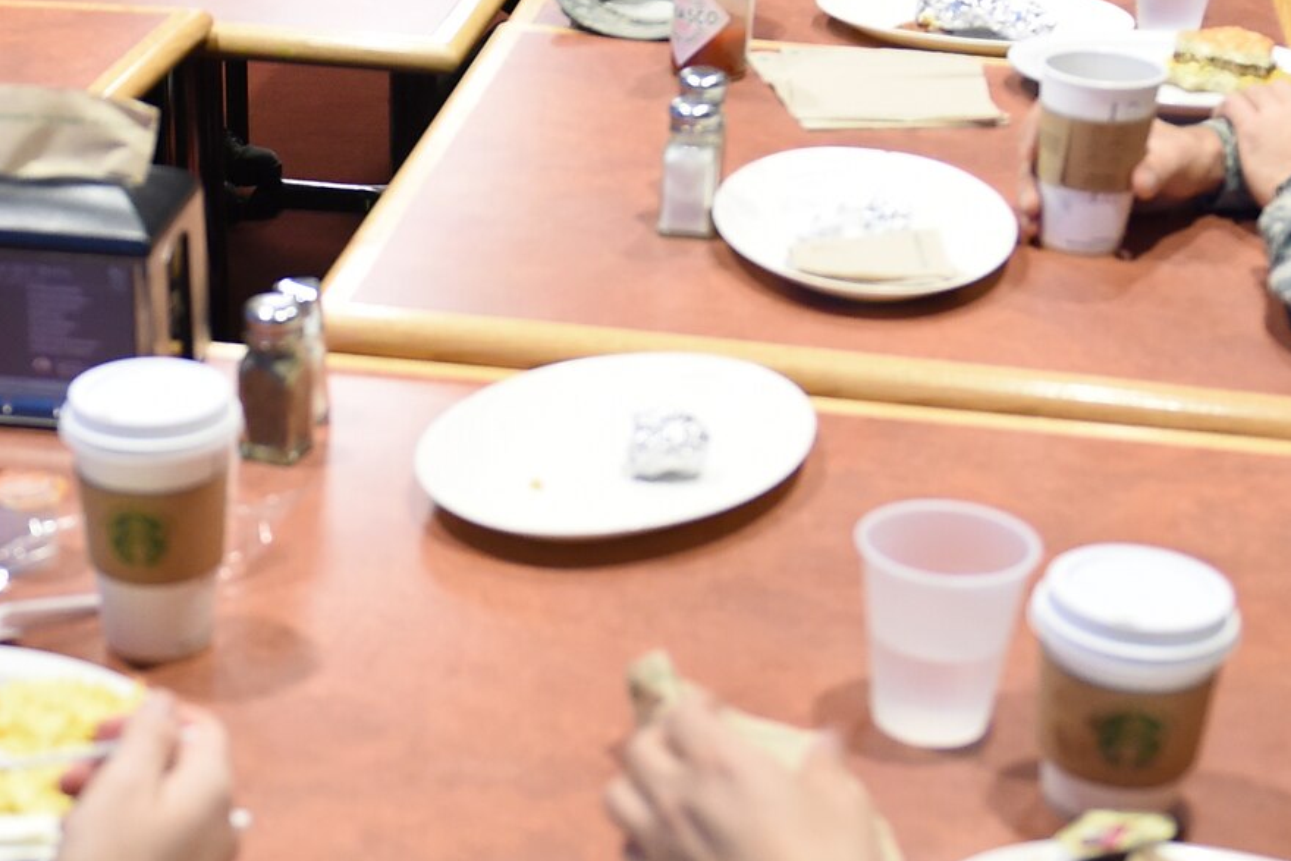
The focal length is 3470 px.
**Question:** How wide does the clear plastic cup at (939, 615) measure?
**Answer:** About 0.07 m.

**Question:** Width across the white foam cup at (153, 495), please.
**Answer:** About 0.07 m.

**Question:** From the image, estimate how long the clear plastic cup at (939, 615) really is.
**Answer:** About 0.12 m.

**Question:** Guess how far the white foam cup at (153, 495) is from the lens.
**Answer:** About 1.70 m.

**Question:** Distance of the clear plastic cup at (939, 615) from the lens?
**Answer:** About 1.65 m.

